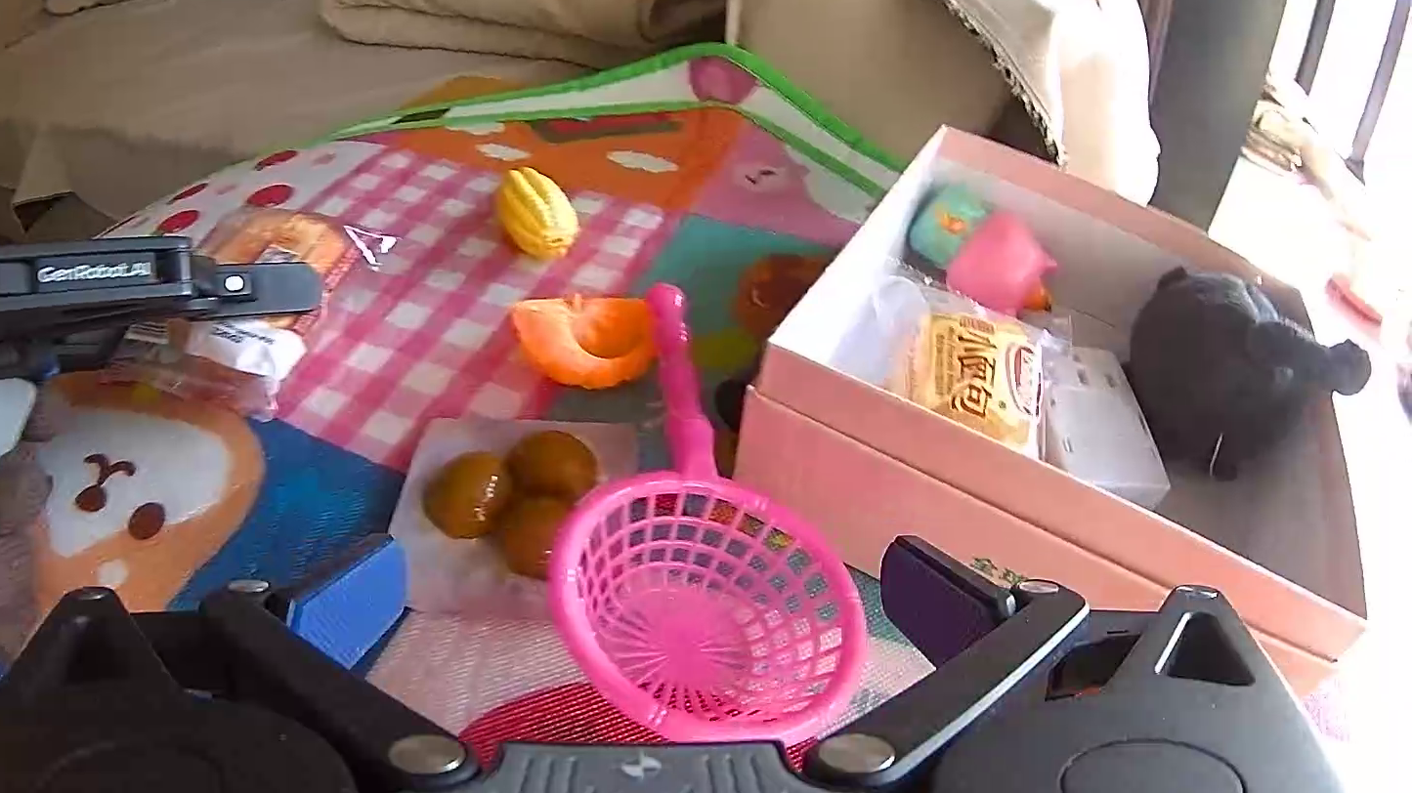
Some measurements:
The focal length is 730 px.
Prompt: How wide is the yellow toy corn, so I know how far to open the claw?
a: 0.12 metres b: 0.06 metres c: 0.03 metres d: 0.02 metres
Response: c

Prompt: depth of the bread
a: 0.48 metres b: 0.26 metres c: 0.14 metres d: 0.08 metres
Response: b

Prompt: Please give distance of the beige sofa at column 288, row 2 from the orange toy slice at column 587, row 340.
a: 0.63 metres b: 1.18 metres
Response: b

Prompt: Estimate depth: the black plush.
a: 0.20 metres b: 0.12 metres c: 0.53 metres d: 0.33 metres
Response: a

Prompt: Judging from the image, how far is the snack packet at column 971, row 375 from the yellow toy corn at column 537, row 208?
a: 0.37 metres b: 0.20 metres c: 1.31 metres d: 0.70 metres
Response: b

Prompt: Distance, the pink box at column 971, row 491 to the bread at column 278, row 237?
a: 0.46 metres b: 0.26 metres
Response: b

